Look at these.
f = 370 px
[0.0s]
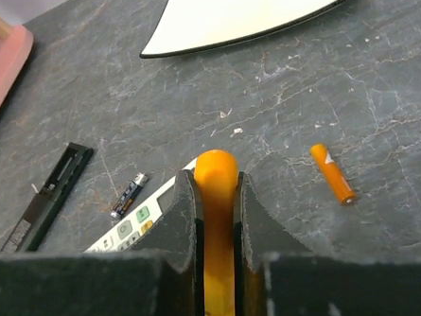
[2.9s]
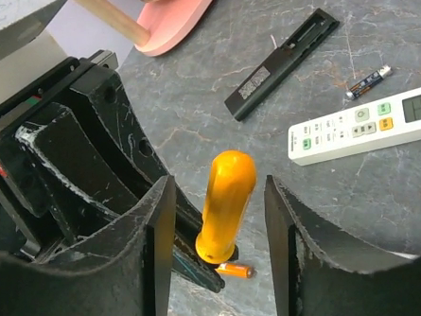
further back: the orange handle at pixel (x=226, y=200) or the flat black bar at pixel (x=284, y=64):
the flat black bar
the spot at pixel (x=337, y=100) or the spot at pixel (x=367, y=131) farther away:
the spot at pixel (x=337, y=100)
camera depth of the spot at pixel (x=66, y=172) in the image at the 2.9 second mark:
15.5cm
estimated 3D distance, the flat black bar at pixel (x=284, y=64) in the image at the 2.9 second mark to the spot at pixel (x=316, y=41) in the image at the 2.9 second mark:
4.0cm
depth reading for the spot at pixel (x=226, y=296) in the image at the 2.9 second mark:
34.7cm
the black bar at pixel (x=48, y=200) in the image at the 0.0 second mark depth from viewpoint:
36.1cm
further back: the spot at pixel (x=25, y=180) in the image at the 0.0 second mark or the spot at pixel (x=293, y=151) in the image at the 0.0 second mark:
the spot at pixel (x=25, y=180) in the image at the 0.0 second mark
